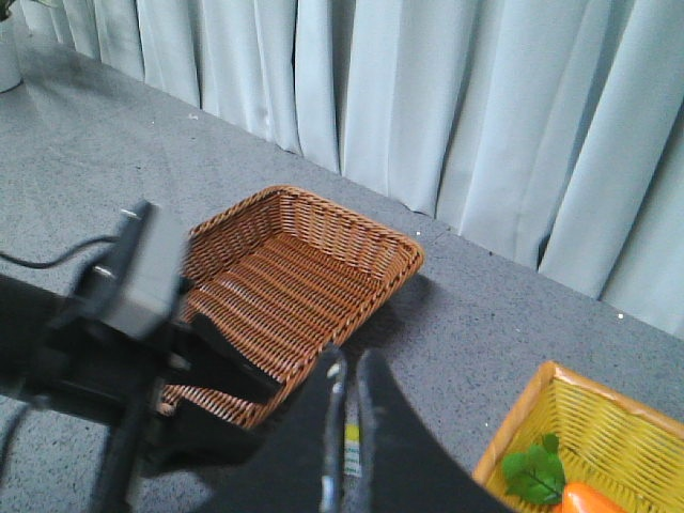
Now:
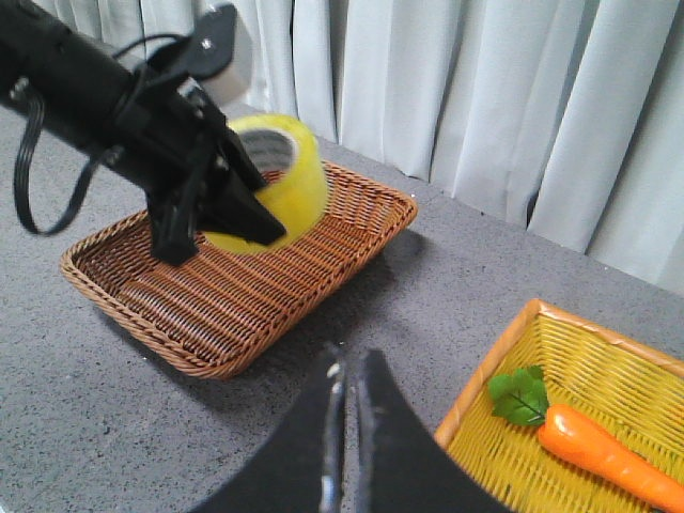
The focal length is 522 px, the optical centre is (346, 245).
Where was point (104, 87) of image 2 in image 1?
moved
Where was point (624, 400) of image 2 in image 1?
[645, 473]
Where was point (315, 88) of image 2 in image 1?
[318, 119]
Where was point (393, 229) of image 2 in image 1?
[399, 278]
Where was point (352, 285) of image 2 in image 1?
[356, 338]
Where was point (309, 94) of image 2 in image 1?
[311, 125]
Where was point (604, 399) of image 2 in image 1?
[623, 471]
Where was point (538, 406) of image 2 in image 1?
[553, 484]
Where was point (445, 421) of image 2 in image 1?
hidden
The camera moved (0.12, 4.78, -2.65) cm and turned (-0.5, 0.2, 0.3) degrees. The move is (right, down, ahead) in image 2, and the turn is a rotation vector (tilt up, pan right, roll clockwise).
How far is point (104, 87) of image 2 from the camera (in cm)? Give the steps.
In image 1: it moved, so can't triangulate
Estimated depth: about 27.8 cm
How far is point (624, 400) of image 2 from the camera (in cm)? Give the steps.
In image 1: (645, 473)
Lens distortion: small
Without the rotation = (645, 473) rotated by (0.5, -0.2, -0.3) degrees = (643, 466)
Disparity in y = 466 - 400 = 66 px
Pixels from centre = 466 - 245 = 221 px
Depth = (focal length * move down - pixels from centre * move ahead) / disparity = (522 * 4.78 - 221 * (-2.65)) / 66 = (2495.16 - (-585.65)) / 66 = 3080.81 / 66 = 46.7 cm
